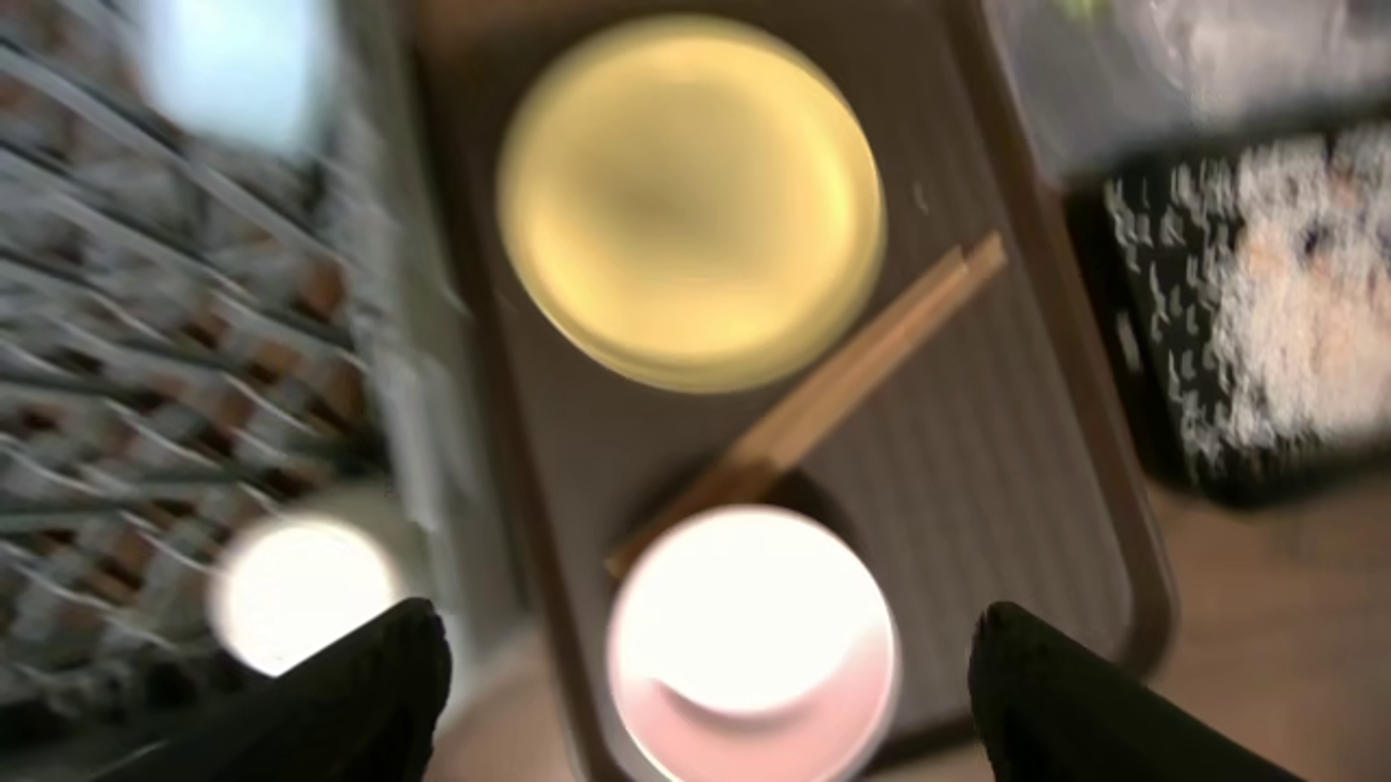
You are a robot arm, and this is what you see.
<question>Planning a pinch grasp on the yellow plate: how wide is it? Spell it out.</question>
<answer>Eight inches</answer>
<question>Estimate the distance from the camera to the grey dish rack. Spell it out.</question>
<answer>Thirteen inches</answer>
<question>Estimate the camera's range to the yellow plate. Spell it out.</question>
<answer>Fourteen inches</answer>
